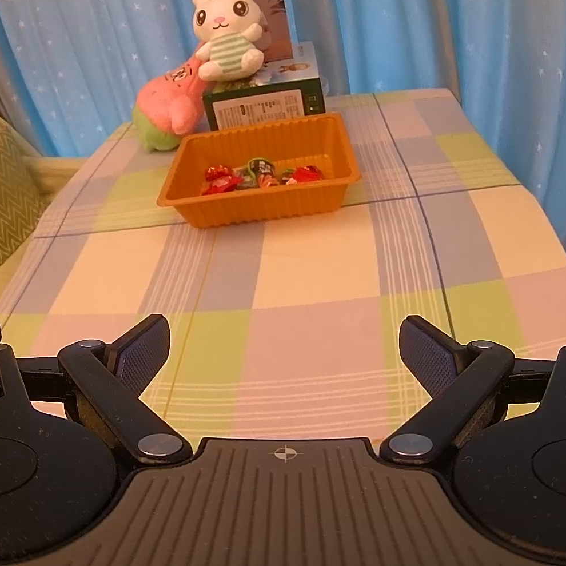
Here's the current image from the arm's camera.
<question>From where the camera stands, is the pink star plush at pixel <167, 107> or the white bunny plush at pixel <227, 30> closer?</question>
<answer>The white bunny plush</answer>
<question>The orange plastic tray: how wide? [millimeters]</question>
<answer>276 millimetres</answer>
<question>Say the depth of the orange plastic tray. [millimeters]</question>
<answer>575 millimetres</answer>
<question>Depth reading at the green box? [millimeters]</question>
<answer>713 millimetres</answer>
